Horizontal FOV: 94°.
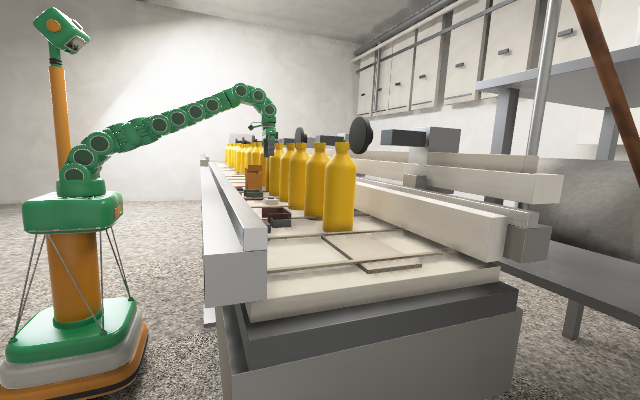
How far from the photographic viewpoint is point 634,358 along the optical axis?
174.2cm

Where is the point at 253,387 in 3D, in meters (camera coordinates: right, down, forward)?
(-0.119, 0.334, 0.537)

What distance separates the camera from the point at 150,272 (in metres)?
2.609

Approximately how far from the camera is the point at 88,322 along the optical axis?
1.333m

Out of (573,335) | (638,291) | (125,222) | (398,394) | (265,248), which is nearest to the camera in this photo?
(265,248)

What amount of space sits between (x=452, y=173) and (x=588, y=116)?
274.7 cm

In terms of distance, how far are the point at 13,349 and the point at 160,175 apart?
5096 mm

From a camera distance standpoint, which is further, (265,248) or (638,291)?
(638,291)

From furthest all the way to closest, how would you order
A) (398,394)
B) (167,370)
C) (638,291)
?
(167,370) > (638,291) > (398,394)

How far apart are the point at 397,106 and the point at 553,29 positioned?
4.865 meters

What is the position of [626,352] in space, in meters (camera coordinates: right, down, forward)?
(1.828, 0.909, 1.795)

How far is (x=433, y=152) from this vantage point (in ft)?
3.830

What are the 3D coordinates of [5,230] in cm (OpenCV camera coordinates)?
(-375.6, 36.4, 359.4)

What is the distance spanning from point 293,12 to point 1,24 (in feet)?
14.915

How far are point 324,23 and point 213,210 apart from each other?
6.077m

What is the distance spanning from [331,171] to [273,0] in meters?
5.166

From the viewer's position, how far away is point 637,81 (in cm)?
114.8

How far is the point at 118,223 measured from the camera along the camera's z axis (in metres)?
4.120

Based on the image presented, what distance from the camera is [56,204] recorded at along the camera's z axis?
1188 millimetres

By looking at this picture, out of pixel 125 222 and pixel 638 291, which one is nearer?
pixel 638 291

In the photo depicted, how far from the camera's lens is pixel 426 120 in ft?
16.454

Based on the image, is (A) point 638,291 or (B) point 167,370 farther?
(B) point 167,370

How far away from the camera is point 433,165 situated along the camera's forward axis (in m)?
1.152
